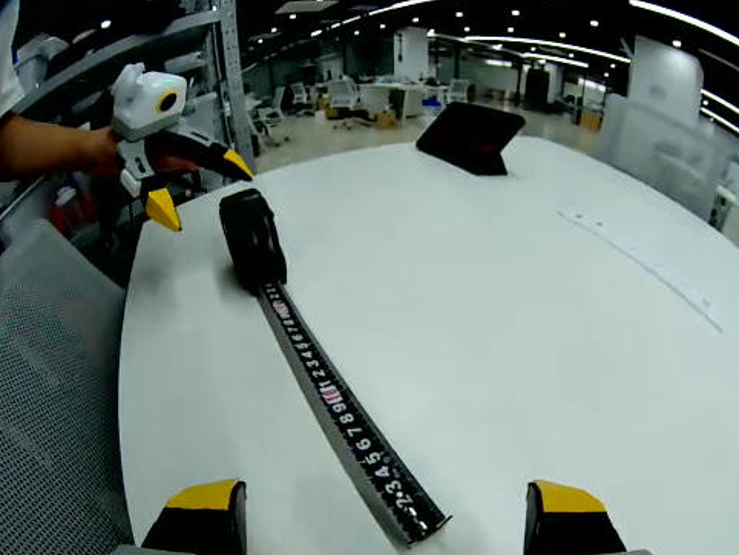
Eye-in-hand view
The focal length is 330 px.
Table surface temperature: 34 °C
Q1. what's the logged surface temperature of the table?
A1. The table's surface temperature is logged as 34 °C.

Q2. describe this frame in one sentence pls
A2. A wrist-camera view of a white table in an office, with an extended black tape measure, a dark tablet-like object on a stand, a clear ruler-like strip, and a person at left holding a yellow-tipped gripper.

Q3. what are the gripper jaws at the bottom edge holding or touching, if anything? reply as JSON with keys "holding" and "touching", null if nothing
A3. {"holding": null, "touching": null}

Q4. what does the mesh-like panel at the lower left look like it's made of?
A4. Perforated or woven mesh, maybe plastic or fabric

Q5. Could you work out the distance between the end hook located at <420, 523> and the surface at <187, 244>?
A5. 42.5 cm

